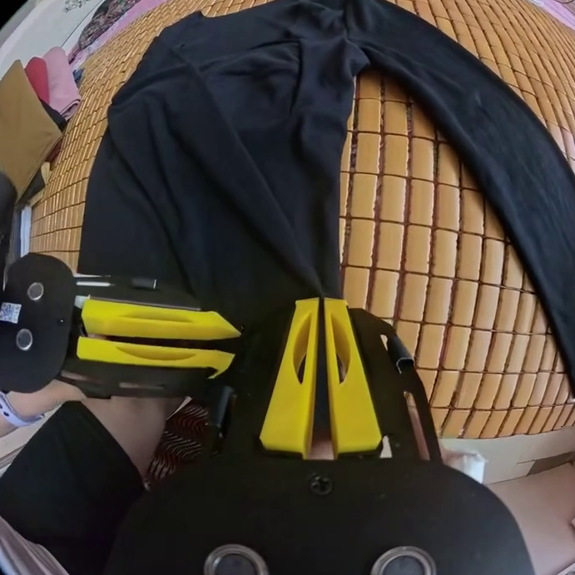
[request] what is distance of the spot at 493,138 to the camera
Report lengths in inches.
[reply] ~5.3 inches
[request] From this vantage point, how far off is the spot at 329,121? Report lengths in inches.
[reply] ~6.6 inches
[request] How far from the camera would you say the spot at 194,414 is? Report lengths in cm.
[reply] ~44.9 centimetres
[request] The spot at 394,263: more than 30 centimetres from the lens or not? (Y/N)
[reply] N
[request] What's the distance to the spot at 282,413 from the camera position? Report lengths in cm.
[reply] ~6.4 centimetres
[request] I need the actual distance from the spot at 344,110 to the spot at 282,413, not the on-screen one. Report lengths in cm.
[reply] ~22.2 centimetres
